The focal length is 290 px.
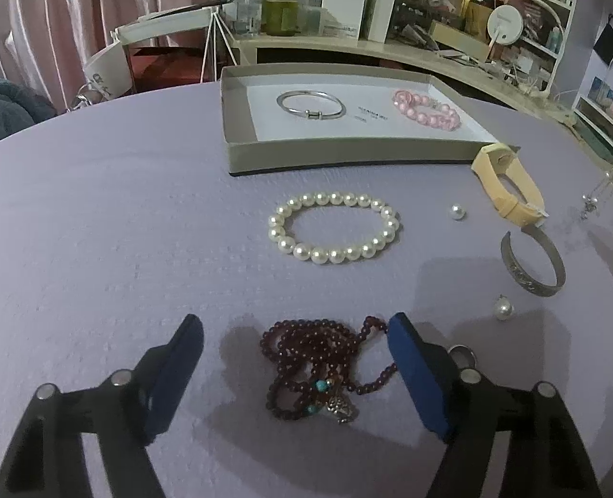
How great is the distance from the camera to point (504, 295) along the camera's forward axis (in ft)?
0.513

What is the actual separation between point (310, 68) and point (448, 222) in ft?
0.845

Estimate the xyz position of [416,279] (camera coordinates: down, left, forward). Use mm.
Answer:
(17, -63, 159)

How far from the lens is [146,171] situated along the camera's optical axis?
0.200 m

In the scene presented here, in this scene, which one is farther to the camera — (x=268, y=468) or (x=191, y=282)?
(x=191, y=282)

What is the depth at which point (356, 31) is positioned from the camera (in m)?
0.604

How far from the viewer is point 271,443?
102mm

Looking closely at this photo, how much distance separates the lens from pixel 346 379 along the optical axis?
0.121 m

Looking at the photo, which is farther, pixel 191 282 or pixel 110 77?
pixel 110 77

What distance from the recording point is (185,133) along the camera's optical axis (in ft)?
0.774

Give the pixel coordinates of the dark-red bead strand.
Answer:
(322, 369)

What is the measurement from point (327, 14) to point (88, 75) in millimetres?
581

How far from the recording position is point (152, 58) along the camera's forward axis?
538 millimetres

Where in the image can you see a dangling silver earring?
(597, 198)

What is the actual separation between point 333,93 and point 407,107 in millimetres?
87

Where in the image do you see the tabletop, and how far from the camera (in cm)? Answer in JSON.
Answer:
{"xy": [108, 228], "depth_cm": 16.2}

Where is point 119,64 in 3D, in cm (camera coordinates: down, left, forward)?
(-36.5, 36.6, 40.4)

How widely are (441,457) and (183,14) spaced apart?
69.9cm

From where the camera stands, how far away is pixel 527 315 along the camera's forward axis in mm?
148

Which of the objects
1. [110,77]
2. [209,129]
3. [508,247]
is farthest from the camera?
[110,77]
